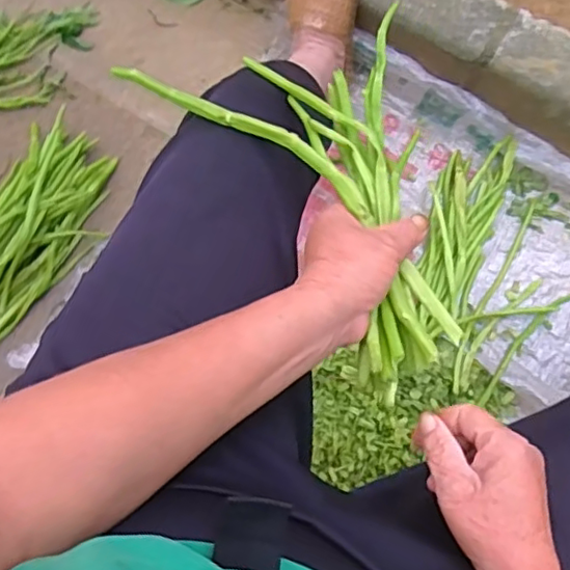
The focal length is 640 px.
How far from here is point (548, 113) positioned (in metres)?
0.78

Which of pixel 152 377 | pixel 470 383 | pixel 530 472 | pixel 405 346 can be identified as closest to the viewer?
pixel 152 377

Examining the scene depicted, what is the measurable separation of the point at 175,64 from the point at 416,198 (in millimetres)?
383

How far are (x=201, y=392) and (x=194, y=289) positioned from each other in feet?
0.39

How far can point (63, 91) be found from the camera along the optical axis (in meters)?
0.88

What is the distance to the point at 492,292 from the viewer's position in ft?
2.72

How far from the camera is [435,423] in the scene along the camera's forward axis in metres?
0.41

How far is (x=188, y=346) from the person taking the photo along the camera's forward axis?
342 millimetres

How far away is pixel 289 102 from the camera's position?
0.49m

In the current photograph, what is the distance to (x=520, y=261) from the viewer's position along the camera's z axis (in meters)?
0.84

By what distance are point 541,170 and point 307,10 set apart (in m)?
0.37

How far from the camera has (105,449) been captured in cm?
30.1

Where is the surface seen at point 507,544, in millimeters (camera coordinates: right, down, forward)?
(123, 143, 354)

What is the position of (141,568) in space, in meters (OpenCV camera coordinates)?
(-0.057, 0.113, 0.254)

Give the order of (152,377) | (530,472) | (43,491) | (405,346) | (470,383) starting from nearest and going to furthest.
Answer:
(43,491) → (152,377) → (530,472) → (405,346) → (470,383)

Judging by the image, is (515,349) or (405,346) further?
(515,349)

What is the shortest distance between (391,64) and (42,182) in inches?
18.48

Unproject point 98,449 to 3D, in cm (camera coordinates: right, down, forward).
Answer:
(-8.7, 7.7, 29.9)

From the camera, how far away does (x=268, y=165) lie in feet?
1.49

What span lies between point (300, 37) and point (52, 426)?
65.6 cm

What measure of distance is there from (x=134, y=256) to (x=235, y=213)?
0.247 feet

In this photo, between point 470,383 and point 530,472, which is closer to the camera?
point 530,472

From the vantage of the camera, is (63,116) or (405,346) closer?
(405,346)
